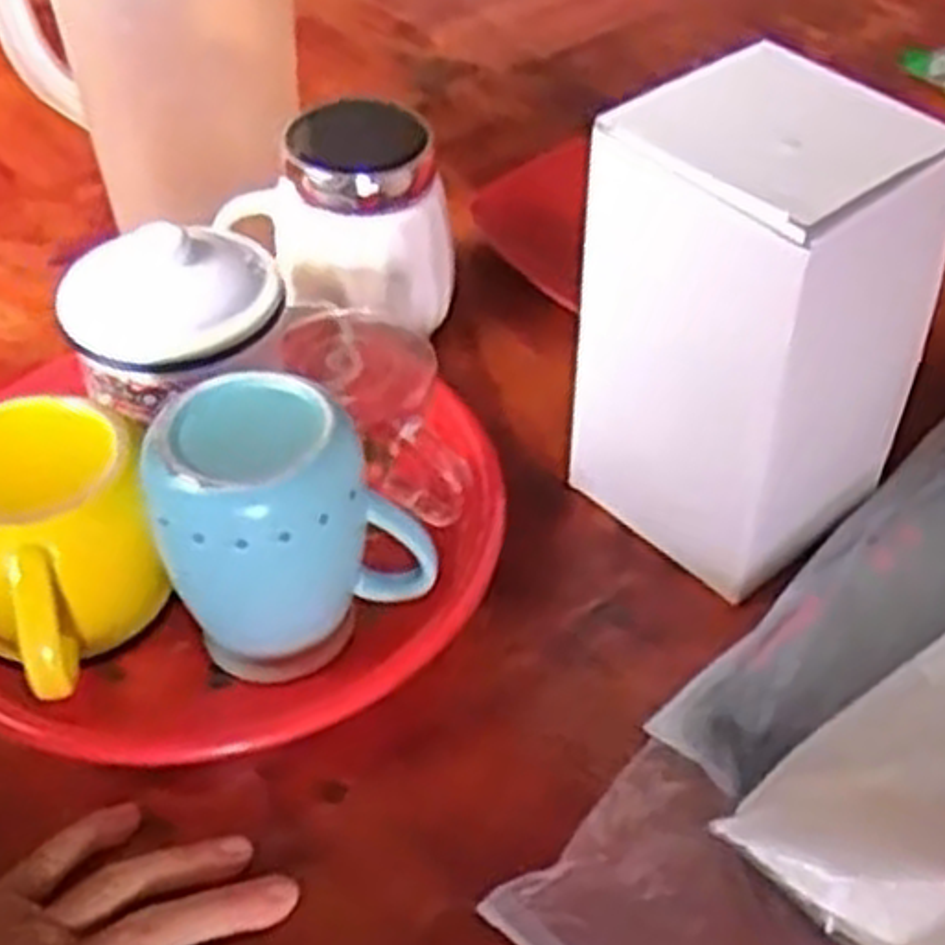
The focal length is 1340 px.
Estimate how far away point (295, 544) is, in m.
0.50
